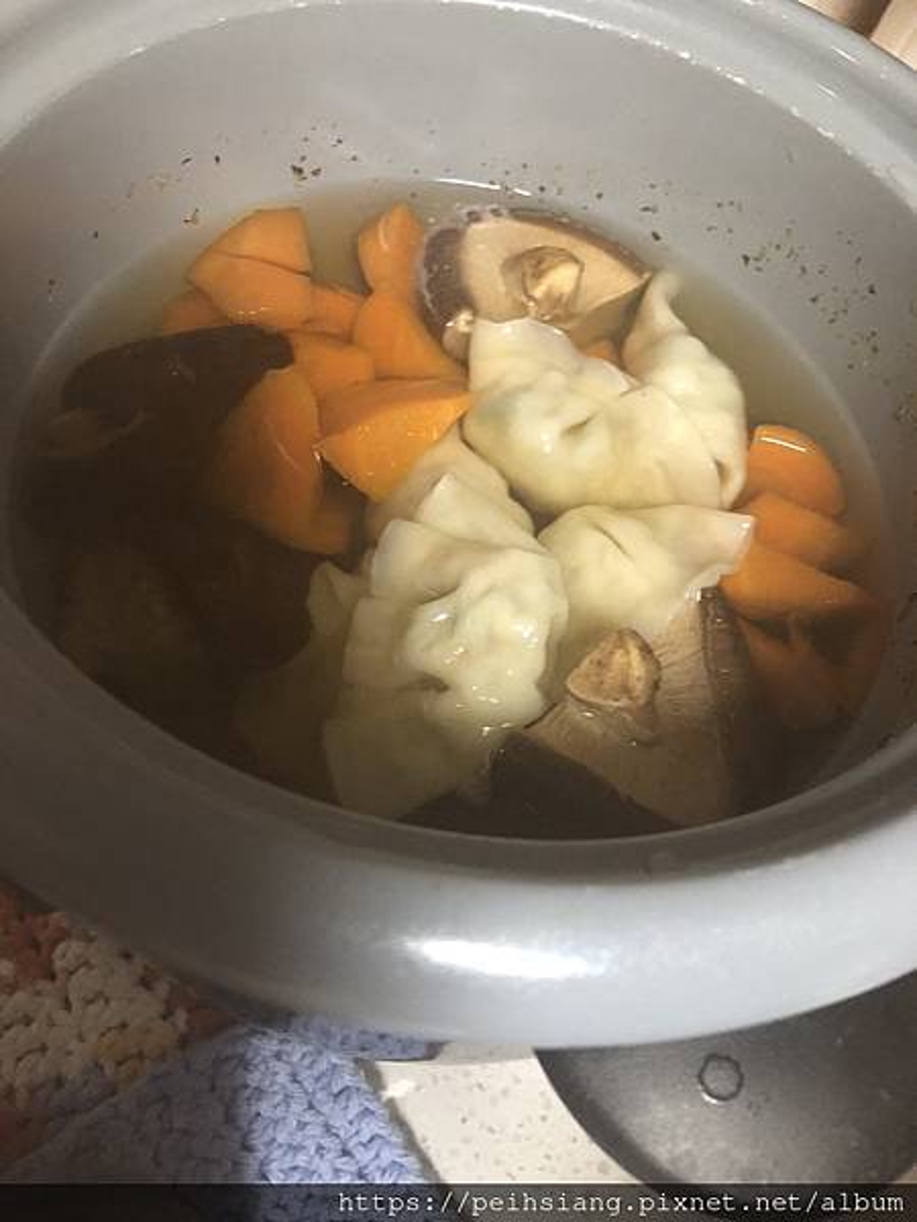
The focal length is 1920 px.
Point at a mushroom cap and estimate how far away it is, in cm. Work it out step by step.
Location: (526, 275)
Edges: (420, 271), (646, 280)
Span in the image = sqrt((646 - 420)^2 + (280 - 271)^2) = 226 px
Real span ≈ 5.7 cm
Distance = focal length * real span / span in the image = 1920 * 5.7 / 226 = 48.4 cm
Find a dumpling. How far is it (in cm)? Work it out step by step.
Location: (443, 648)
Edges: (378, 811), (500, 502)
Span in the image = sqrt((500 - 378)^2 + (811 - 502)^2) = 332 px
Real span ≈ 7.1 cm
Distance = focal length * real span / span in the image = 1920 * 7.1 / 332 = 41.1 cm
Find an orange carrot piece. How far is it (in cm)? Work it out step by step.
Location: (270, 459)
Edges: (265, 532), (278, 371)
Span in the image = sqrt((278 - 265)^2 + (532 - 371)^2) = 162 px
Real span ≈ 3.7 cm
Distance = focal length * real span / span in the image = 1920 * 3.7 / 162 = 43.9 cm
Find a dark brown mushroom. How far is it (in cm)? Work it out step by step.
Location: (141, 424)
Edges: (25, 512), (261, 330)
Span in the image = sqrt((261 - 25)^2 + (512 - 330)^2) = 298 px
Real span ≈ 6.7 cm
Distance = focal length * real span / span in the image = 1920 * 6.7 / 298 = 43.2 cm
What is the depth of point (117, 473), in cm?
42.4
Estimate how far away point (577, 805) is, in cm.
39.2
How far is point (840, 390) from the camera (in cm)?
48.8
